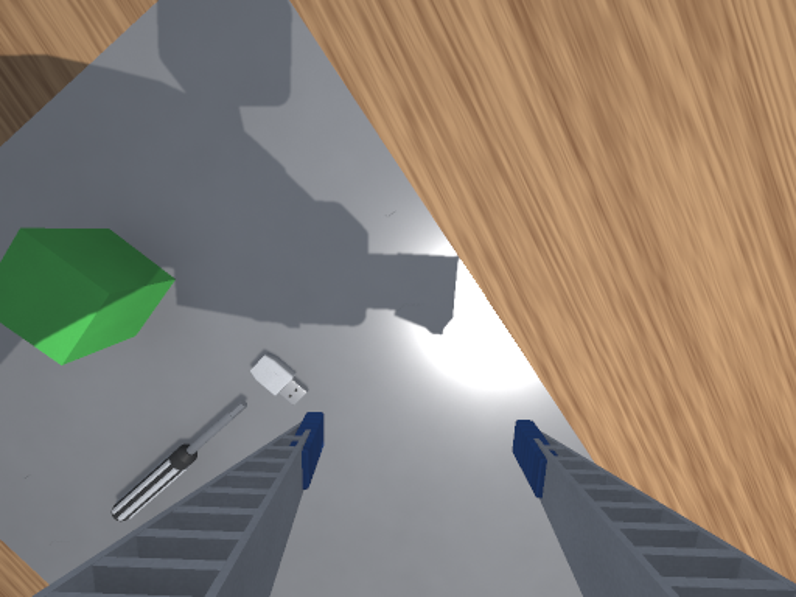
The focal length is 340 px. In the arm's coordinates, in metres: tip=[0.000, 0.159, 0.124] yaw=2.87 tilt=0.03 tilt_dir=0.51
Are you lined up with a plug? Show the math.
Plug: pixel (279, 378)
Where the gripper would land: (413, 351)
Gap right in the picture ≈ -0.076 m
Gap up in the picture ≈ -0.017 m
Picture right, in the arm's axes = (cos(yaw), sin(yaw)) = (cos(2.87), sin(2.87)) = (-0.963, 0.268)
Picture up, in the arm's axes = (-sin(yaw), cos(yaw)) = (-0.268, -0.963)
Move = gap right × picture right + gap up × picture up = -0.076 × (-0.963, 0.268) + (-0.017) × (-0.268, -0.963) = (0.078, -0.004) m
Target = tip + move = (0.000, 0.159) + (0.078, -0.004) = (0.078, 0.155) m
Length of the move = √(0.078² + (-0.004)²) = 0.078 m
Lined up (within 0.02 m)? 0.078 ≥ 0.02, so no
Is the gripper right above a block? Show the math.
Block: pixel (76, 289)
Where the gripper would land: (413, 351)
Gap right in the picture ≈ -0.151 m
Gap up in the picture ≈ 0.038 m
Picture right, in the arm's axes = (cos(yaw), sin(yaw)) = (cos(2.87), sin(2.87)) = (-0.963, 0.268)
Picture up, in the arm's axes = (-sin(yaw), cos(yaw)) = (-0.268, -0.963)
Move = gap right × picture right + gap up × picture up = -0.151 × (-0.963, 0.268) + 0.038 × (-0.268, -0.963) = (0.135, -0.077) m
Target = tip + move = (0.000, 0.159) + (0.135, -0.077) = (0.135, 0.082) m
Length of the move = √(0.135² + (-0.077)²) = 0.155 m
Lined up (within 0.02 m)? 0.155 ≥ 0.02, so no
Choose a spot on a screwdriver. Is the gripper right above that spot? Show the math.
Screwdriver: pixel (168, 470)
Where the gripper would land: (413, 351)
Gap right in the picture ≈ -0.142 m
Gap up in the picture ≈ -0.076 m
Picture right, in the arm's axes = (cos(yaw), sin(yaw)) = (cos(2.87), sin(2.87)) = (-0.963, 0.268)
Picture up, in the arm's axes = (-sin(yaw), cos(yaw)) = (-0.268, -0.963)
Move = gap right × picture right + gap up × picture up = -0.142 × (-0.963, 0.268) + (-0.076) × (-0.268, -0.963) = (0.157, 0.035) m
Target = tip + move = (0.000, 0.159) + (0.157, 0.035) = (0.157, 0.194) m
Length of the move = √(0.157² + 0.035²) = 0.161 m
Lined up (within 0.02 m)? 0.161 ≥ 0.02, so no
